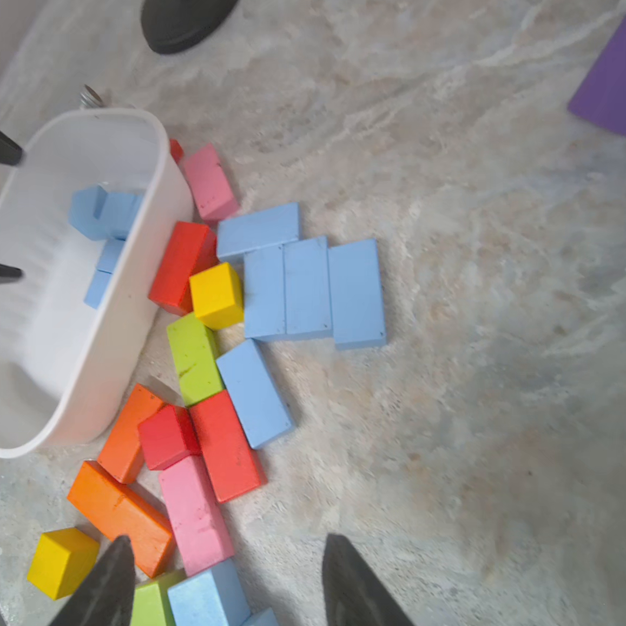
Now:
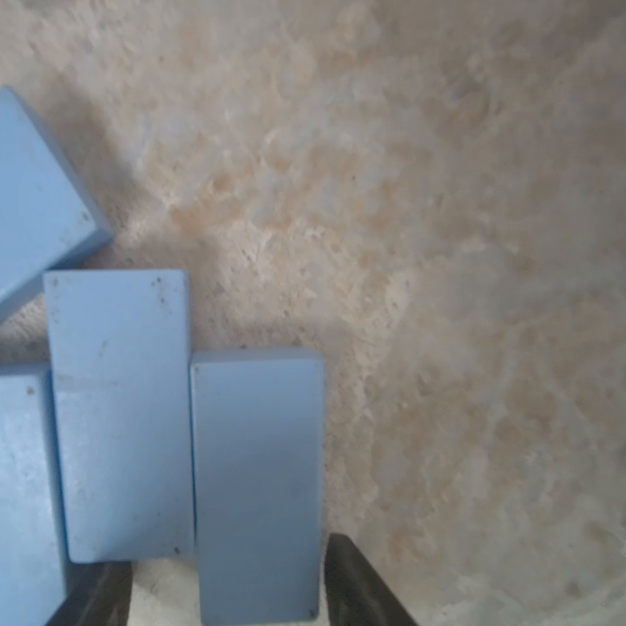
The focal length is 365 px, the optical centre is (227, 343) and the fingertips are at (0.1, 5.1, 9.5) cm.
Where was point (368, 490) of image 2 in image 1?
[414, 287]
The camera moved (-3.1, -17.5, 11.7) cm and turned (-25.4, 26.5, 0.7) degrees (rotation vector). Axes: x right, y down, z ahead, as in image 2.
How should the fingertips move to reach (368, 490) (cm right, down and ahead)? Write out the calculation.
In image 1: (414, 287)
Lens distortion: small
Without the rotation = (414, 287) rotated by (25.4, -26.5, -0.7) degrees = (242, 112)
Parallax in y = 112 − 490 = -378 px
Pixels from centre = 112 − 343 = -231 px
Depth = (focal length × move down − pixels from centre × move ahead) ÷ parallax = (365 × (-17.5) − (-231) × 11.7) ÷ (-378) = (-6387.5 − (-2702.7)) ÷ (-378) = -3684.8 ÷ (-378) = 9.7 cm
Right of the camera ≈ 3.8 cm
Down from the camera ≈ 3.7 cm
From the fingertips = (right, down, depth) − fingertips = (3.8, 3.7, 9.7) − (0.1, 5.1, 9.5) = (3.7, -1.4, 0.2) cm
Would closing now pinch that exact spot? maybe
